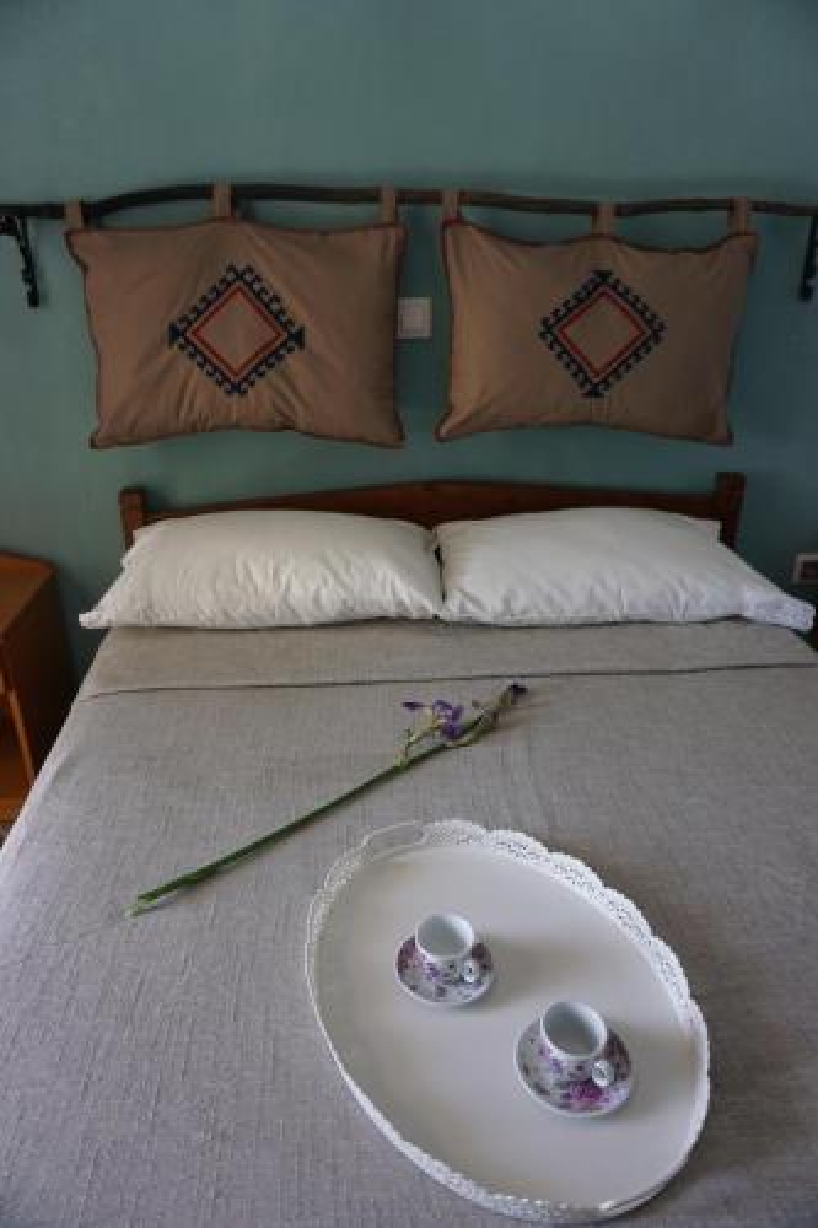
I'd like to know the width of the wooden bed post near [730, 504]. -> around 0.07 m
What's the camera depth reading for the white pillow near [603, 573]? -> around 2.05 m
What's the end-to-end length of the white pillow near [603, 573]? -> around 0.72 m
